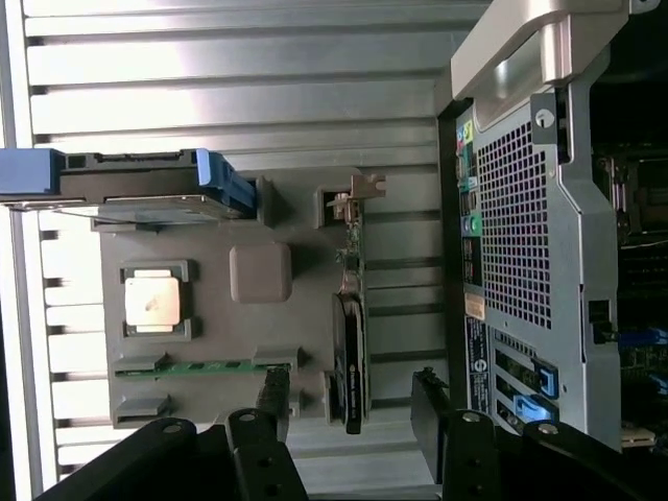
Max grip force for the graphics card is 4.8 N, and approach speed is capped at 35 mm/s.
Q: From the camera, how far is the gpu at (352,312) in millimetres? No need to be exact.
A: Approximately 266 millimetres
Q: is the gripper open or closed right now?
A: The gripper is open.
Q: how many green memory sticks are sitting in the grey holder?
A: just one
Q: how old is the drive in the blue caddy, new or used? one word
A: Unknown
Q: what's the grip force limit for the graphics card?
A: The grip force limit is 4.8 N.
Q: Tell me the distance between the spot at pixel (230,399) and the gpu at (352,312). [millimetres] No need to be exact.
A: Approximately 149 millimetres
